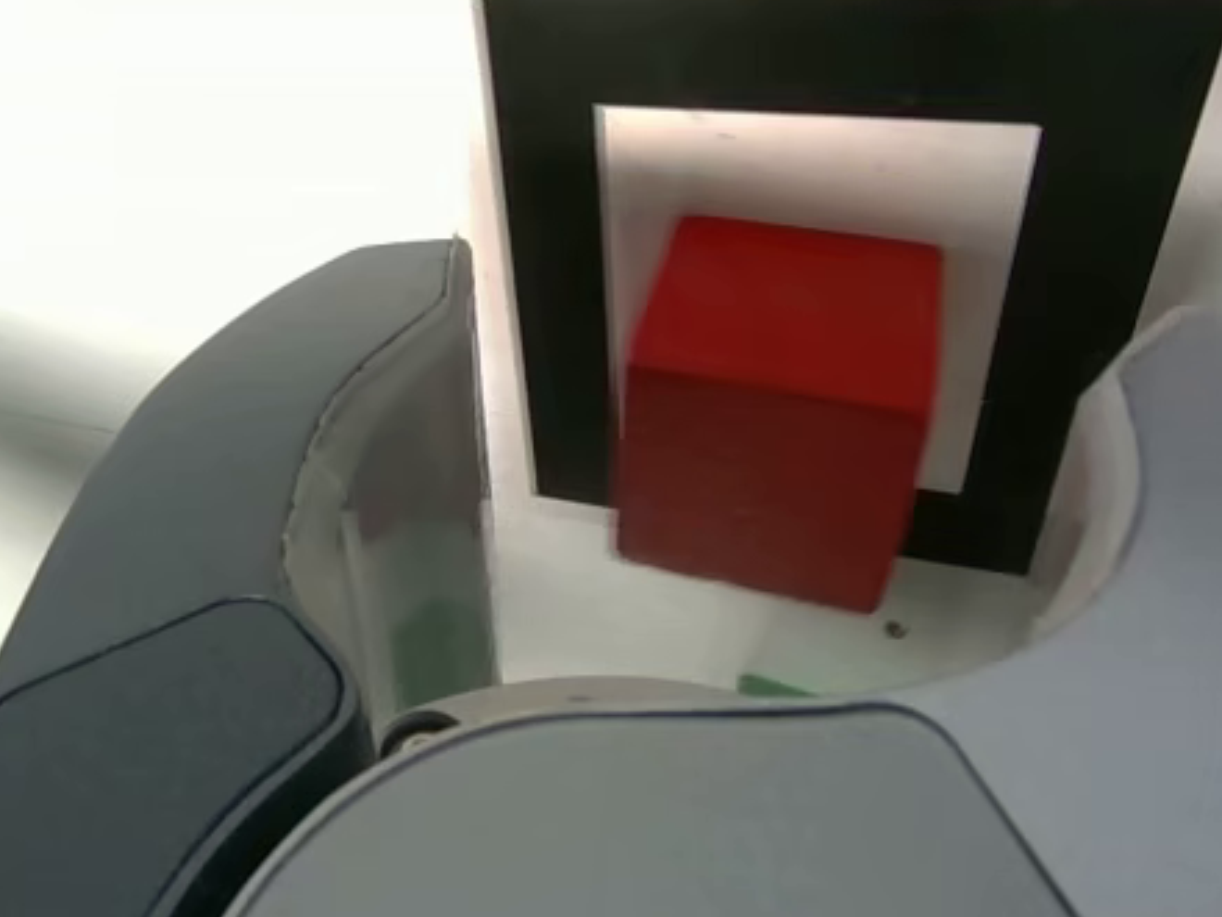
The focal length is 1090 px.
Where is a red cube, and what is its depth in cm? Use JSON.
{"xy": [781, 370], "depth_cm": 14.4}
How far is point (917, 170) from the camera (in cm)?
15.6
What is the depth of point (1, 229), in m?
0.23
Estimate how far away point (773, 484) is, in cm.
15.2
